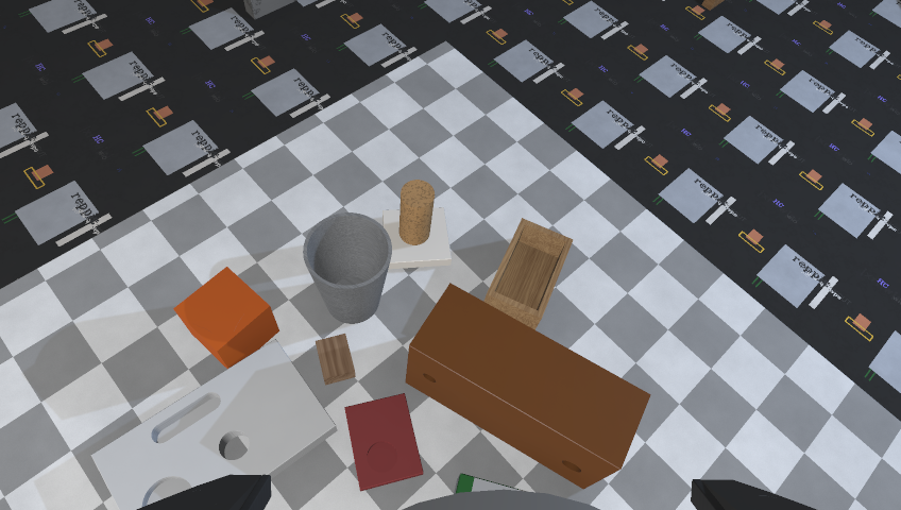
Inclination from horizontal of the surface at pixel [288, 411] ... 0 deg
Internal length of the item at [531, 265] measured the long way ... 8 cm
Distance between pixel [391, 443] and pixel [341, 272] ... 16 cm
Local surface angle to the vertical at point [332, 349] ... 90 deg
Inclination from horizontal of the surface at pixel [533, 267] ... 0 deg
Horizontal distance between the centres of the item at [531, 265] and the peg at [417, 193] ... 12 cm
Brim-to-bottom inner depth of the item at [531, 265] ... 3 cm
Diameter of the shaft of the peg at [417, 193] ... 3 cm
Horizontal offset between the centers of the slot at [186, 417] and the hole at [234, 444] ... 5 cm
